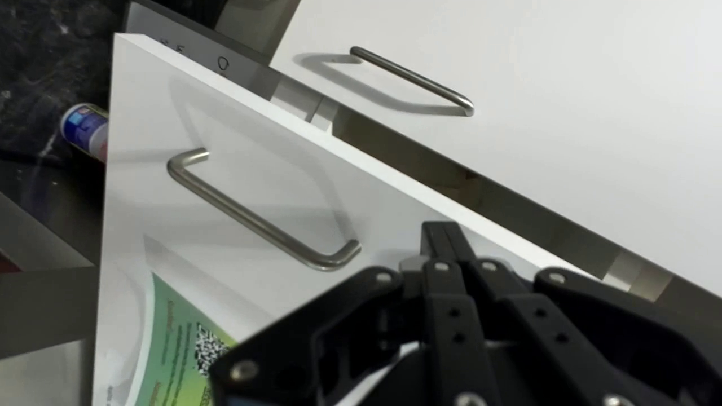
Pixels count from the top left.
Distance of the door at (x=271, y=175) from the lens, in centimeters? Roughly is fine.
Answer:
approx. 20 centimeters
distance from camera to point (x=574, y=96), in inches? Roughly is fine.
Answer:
approx. 11 inches
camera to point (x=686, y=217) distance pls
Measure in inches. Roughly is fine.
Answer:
approx. 11 inches
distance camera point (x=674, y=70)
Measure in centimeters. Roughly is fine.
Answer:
approx. 27 centimeters
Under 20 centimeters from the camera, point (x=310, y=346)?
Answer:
yes
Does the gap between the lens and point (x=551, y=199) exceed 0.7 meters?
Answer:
no
